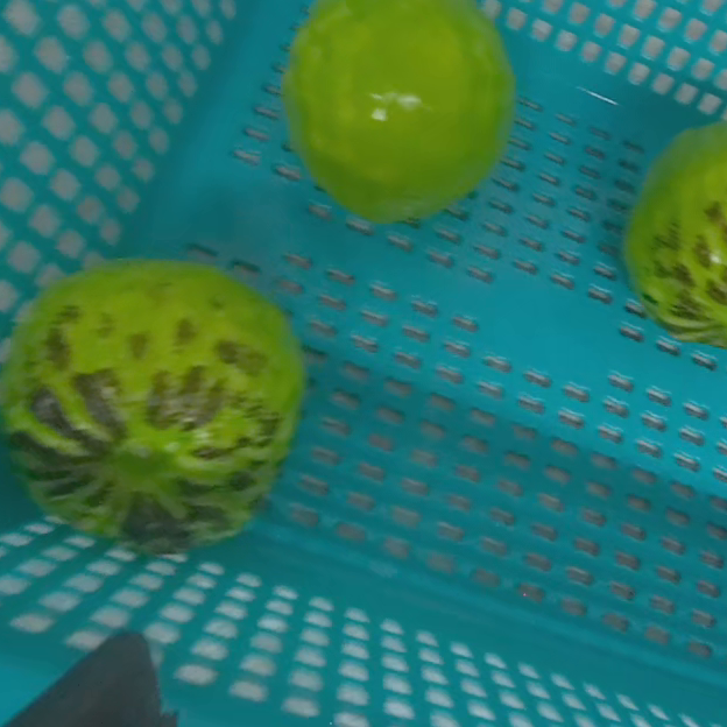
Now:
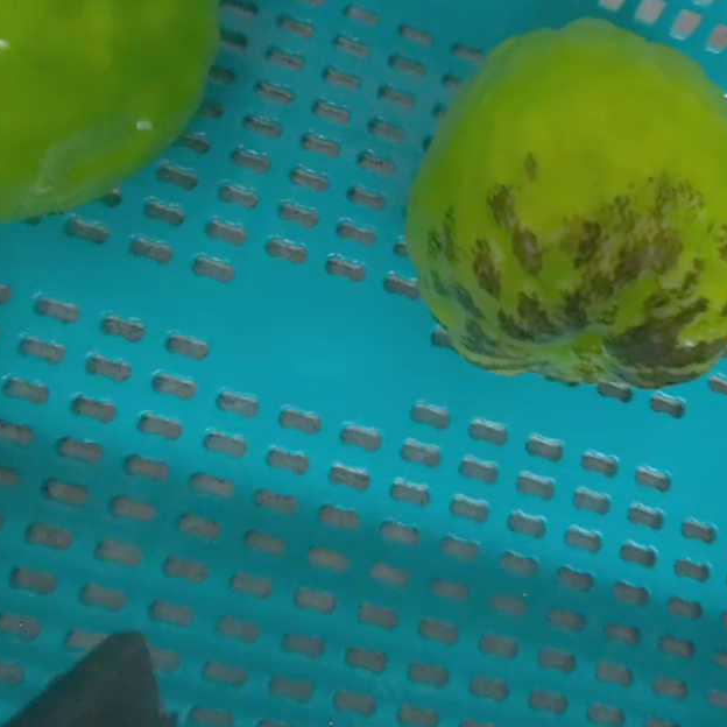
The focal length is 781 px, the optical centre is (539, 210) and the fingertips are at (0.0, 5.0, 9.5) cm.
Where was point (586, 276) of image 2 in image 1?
out of view
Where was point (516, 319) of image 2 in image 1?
[719, 284]
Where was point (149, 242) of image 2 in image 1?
[439, 254]
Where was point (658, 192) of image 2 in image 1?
out of view
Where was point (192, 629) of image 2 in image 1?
[472, 513]
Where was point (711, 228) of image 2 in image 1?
out of view
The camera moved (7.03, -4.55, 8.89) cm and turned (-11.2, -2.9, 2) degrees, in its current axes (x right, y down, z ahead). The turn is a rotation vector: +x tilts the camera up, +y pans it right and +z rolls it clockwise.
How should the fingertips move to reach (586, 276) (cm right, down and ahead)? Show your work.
In image 1: out of view, so can't triangulate
Depth ≈ 13.3 cm
Right of the camera = (x - centre x) × depth / focal length = (586 - 539) × 13.3 / 781 = 0.8 cm
Down from the camera = (y - centre y) × depth / focal length = (276 - 210) × 13.3 / 781 = 1.1 cm
Offset = (right, down, depth) - fingertips = (0.8, 1.1, 13.3) - (0.0, 5.0, 9.5) = (0.8, -3.9, 3.8) cm
Between the fingers? no
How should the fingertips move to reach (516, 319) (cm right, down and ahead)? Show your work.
In image 1: (719, 284)
Lens distortion: small
Corrected for the turn = (719, 284) rotated by (11.2, 2.9, -2) degrees = (761, 124)
Shift in x = 761 - 516 = 245 px
Pixels from centre = 761 - 539 = 222 px
Depth = (focal length × move right - pixels from centre × move ahead) / shift = (781 × 7.03 - 222 × 8.89) / 245 = (5490.43 - 1973.58) / 245 = 3516.85 / 245 = 14.4 cm
Right of the camera = (x - centre x) × depth / focal length = (516 - 539) × 14.4 / 781 = -0.4 cm
Down from the camera = (y - centre y) × depth / focal length = (319 - 210) × 14.4 / 781 = 2.0 cm
Offset = (right, down, depth) - fingertips = (-0.4, 2.0, 14.4) - (0.0, 5.0, 9.5) = (-0.4, -3.0, 4.9) cm
Between the fingers? no
